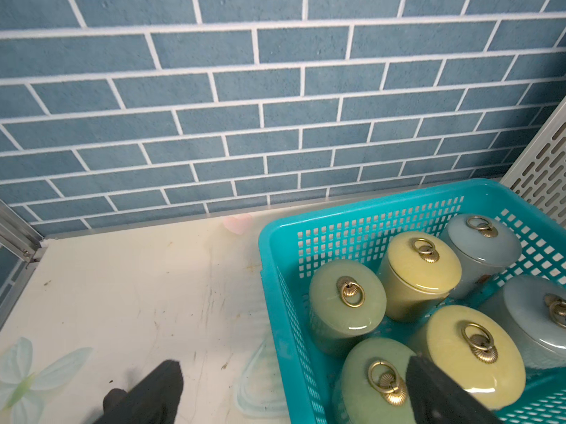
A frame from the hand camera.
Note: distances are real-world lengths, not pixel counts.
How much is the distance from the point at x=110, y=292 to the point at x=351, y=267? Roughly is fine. 35cm.
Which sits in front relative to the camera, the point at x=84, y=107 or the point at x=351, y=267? The point at x=351, y=267.
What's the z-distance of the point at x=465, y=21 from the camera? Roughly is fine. 33cm.
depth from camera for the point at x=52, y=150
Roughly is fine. 37cm.
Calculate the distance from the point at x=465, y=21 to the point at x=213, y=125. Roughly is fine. 38cm.
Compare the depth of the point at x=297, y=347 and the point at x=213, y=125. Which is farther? The point at x=213, y=125.
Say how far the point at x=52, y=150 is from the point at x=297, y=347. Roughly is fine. 43cm.
